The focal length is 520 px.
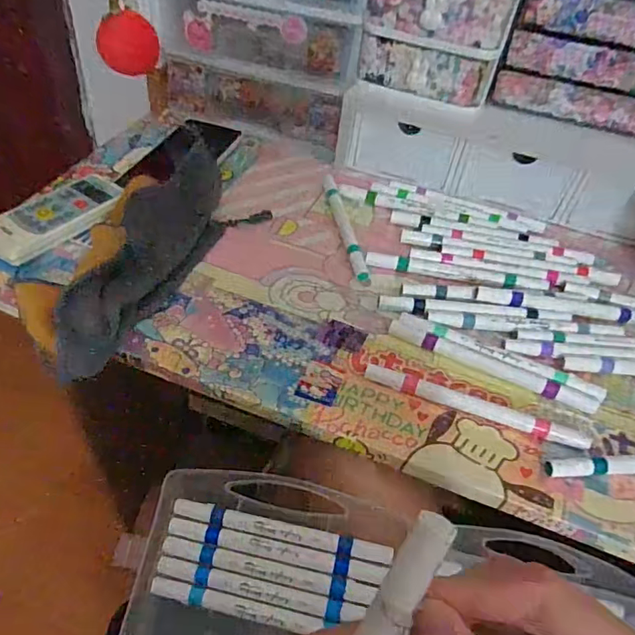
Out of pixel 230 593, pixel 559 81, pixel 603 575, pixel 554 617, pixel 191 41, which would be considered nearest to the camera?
pixel 554 617

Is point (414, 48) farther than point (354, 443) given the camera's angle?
Yes

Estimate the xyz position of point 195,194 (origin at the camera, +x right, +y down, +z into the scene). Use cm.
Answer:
(-12.2, -11.5, 52.6)

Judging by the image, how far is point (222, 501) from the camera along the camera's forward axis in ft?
1.206

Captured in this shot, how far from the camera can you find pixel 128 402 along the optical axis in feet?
1.220

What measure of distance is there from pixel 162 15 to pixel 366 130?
0.252m

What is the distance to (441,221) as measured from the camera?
552 millimetres

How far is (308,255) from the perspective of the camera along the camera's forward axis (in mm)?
501

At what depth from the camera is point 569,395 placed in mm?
401

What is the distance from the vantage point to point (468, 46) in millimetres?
531

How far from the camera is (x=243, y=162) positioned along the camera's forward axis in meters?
0.614

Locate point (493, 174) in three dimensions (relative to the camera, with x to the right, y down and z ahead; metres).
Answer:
(0.181, -0.142, 0.589)

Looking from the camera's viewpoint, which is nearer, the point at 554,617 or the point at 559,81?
the point at 554,617

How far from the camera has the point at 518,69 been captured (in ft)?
1.833

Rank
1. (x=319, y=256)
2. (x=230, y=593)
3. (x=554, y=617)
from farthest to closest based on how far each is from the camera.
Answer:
1. (x=319, y=256)
2. (x=230, y=593)
3. (x=554, y=617)

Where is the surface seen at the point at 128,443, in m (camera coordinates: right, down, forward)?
(-0.141, 0.096, 0.366)

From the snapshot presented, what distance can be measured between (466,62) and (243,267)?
28.7 centimetres

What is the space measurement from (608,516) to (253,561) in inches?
9.46

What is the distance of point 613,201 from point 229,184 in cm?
38.9

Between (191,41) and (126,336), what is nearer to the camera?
(126,336)

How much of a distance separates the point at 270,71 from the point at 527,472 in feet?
1.607

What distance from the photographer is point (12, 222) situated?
0.464m

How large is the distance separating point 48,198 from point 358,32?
0.340 meters
